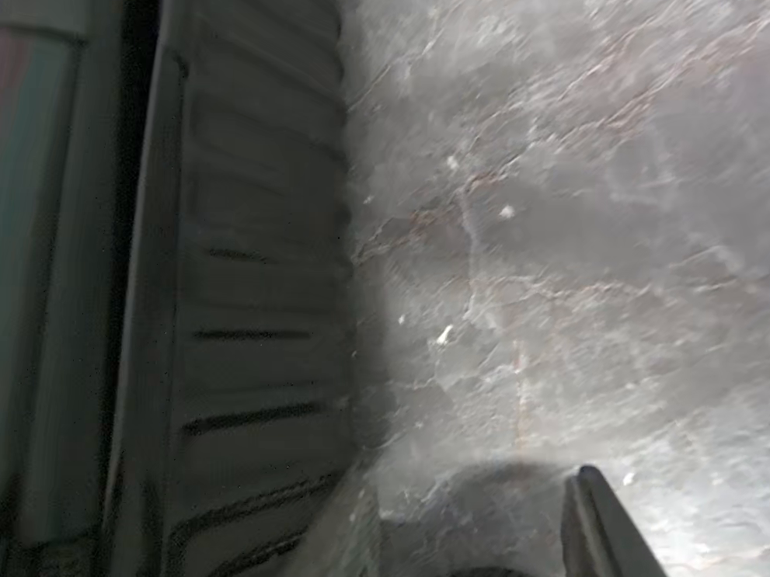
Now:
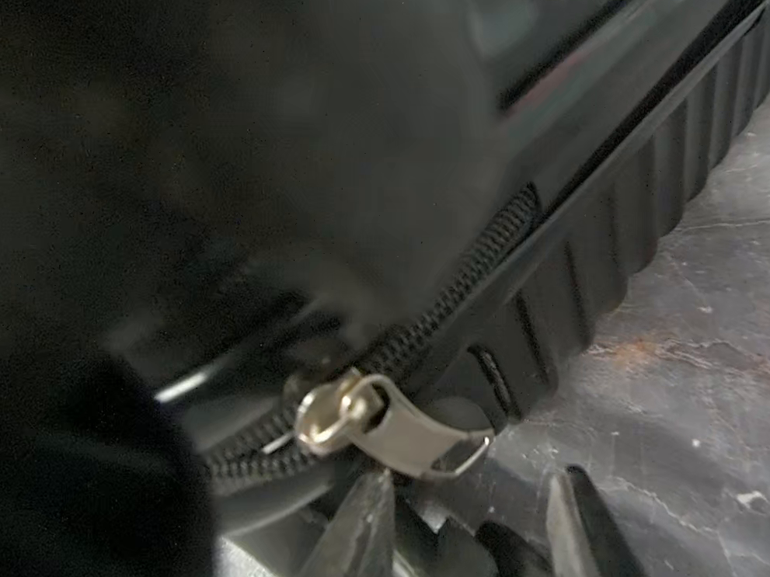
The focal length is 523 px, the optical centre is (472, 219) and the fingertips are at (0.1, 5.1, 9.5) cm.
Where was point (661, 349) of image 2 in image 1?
[355, 259]
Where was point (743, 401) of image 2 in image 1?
[417, 260]
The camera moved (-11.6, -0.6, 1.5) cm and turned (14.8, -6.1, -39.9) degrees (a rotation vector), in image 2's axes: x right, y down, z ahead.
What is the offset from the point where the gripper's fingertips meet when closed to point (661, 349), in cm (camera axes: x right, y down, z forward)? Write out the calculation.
In image 1: (355, 259)
Lens distortion: small
With the camera's turn undone = (355, 259) rotated by (-14.8, 6.1, 39.9) degrees = (361, 318)
Shift in x = 361 - 661 = -300 px
Pixels from centre = 361 - 472 = -111 px
Depth = (focal length · move right - pixels from centre · move ahead) / shift = (523 · (-11.6) - (-111) · 1.5) / (-300) = (-6066.8 - (-166.5)) / (-300) = -5900.3 / (-300) = 19.7 cm
Right of the camera ≈ 7.1 cm
Down from the camera ≈ 4.6 cm
From the fingertips = (right, down, depth) - fingertips = (7.1, 4.6, 19.7) - (0.1, 5.1, 9.5) = (7.0, -0.5, 10.2) cm
If I closed now, would that point be between the fingertips? no
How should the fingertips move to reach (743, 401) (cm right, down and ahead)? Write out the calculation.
In image 1: (417, 260)
Lens distortion: small
With the camera's turn undone = (417, 260) rotated by (-14.8, 6.1, 39.9) degrees = (407, 361)
Shift in x = 407 - 743 = -336 px
Pixels from centre = 407 - 472 = -65 px
Depth = (focal length · move right - pixels from centre · move ahead) / shift = (523 · (-11.6) - (-65) · 1.5) / (-336) = (-6066.8 - (-97.5)) / (-336) = -5969.3 / (-336) = 17.8 cm
Right of the camera ≈ 9.3 cm
Down from the camera ≈ 5.8 cm
From the fingertips = (right, down, depth) - fingertips = (9.3, 5.8, 17.8) - (0.1, 5.1, 9.5) = (9.2, 0.7, 8.3) cm
If I closed now, would that point be between the fingertips? no
